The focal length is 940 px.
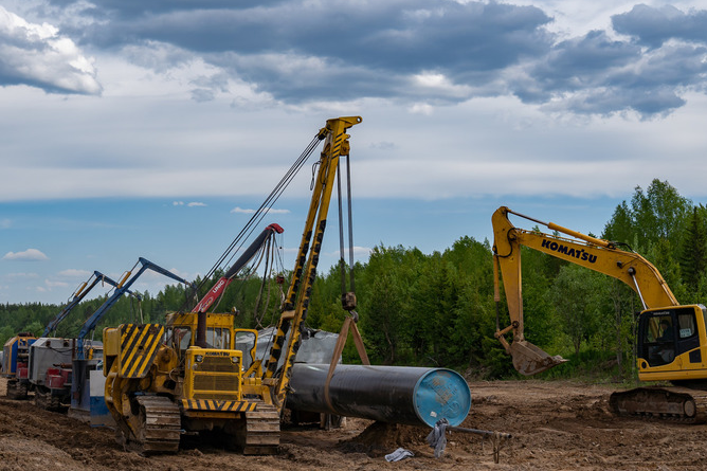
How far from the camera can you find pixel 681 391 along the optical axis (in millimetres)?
24786

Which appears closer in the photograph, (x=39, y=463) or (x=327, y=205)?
(x=39, y=463)

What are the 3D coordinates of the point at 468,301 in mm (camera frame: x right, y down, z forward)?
(6630, 3815, 55171)

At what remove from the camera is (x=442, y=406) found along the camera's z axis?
1854 cm

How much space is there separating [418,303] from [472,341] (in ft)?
20.3

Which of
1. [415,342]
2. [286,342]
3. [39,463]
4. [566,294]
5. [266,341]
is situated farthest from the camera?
[415,342]

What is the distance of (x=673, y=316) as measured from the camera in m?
24.8

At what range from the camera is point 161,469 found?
1653 cm

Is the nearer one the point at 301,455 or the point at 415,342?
the point at 301,455

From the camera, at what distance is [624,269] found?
26.3 m

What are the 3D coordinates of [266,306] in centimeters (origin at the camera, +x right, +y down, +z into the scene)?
(-214, 173, 2294)

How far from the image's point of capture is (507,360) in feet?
171

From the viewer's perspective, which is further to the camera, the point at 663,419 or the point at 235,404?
the point at 663,419

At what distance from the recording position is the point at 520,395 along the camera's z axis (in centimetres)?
3736

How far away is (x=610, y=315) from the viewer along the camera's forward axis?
154 feet

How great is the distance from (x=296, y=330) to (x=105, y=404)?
6675 millimetres

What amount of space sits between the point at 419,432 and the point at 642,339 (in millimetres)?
8165

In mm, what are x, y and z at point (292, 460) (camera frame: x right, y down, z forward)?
(-1171, 4323, 18055)

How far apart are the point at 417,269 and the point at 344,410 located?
2240 inches

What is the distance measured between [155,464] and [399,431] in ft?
17.2

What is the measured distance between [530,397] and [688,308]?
12.5m

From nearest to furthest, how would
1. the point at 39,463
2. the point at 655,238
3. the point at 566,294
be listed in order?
the point at 39,463, the point at 566,294, the point at 655,238

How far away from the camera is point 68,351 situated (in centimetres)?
3455
